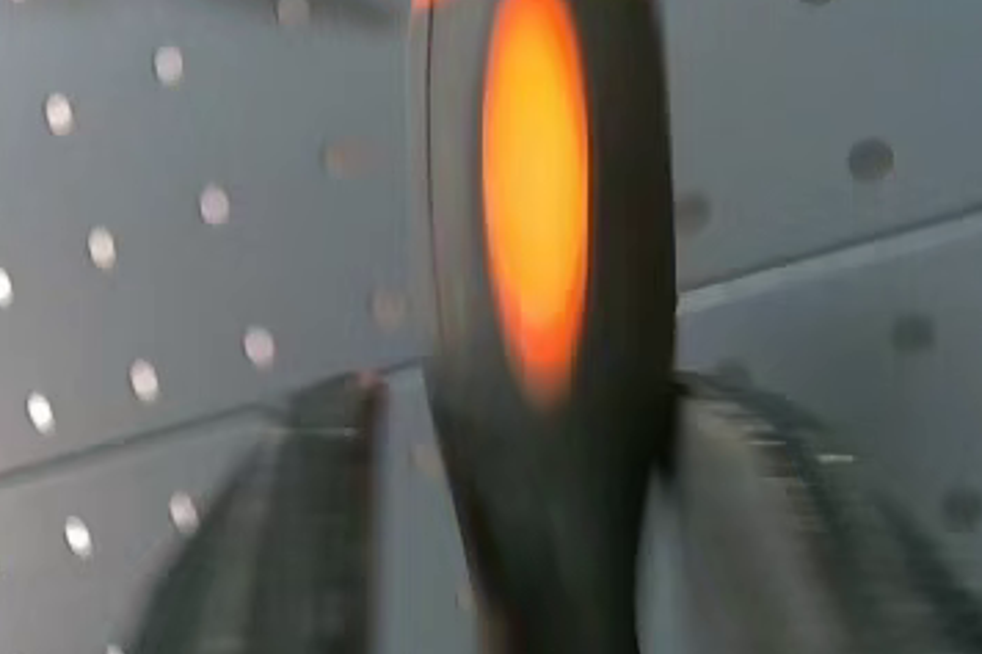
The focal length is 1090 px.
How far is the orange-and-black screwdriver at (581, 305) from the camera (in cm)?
9.9
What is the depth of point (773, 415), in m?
0.10
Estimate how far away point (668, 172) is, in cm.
10.2
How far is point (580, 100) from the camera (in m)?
0.10
